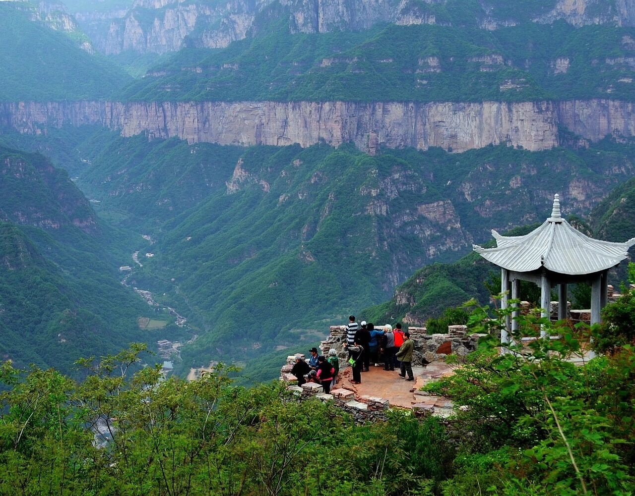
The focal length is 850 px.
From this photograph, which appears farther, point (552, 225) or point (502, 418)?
point (552, 225)

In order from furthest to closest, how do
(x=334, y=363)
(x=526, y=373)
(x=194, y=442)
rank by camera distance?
(x=334, y=363) > (x=194, y=442) > (x=526, y=373)

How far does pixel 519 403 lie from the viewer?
2050cm

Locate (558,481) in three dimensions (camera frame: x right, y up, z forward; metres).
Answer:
(4.19, -4.05, 14.71)

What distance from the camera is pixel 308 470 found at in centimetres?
1873

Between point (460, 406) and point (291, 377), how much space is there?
6.62 metres

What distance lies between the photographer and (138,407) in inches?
861

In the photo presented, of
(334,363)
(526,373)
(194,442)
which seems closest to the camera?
(526,373)

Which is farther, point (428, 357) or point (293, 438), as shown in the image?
point (428, 357)

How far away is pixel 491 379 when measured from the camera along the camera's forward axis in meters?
20.2

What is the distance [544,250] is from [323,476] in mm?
12253

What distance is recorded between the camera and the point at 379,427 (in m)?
22.3

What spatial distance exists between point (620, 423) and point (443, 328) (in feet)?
69.5

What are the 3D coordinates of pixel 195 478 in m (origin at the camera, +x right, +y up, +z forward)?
(-2.72, -5.15, 18.94)

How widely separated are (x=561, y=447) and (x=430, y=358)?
17.0 m

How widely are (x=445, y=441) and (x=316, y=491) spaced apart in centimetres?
533

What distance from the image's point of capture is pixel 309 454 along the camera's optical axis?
20406 mm

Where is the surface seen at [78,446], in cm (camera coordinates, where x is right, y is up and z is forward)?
(-606, -503, 2152)

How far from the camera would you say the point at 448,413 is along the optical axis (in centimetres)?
2380

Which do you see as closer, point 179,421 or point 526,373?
point 526,373

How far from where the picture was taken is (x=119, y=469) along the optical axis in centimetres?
1991

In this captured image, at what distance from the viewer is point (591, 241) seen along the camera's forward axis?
93.8 ft

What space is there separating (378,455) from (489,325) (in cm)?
743
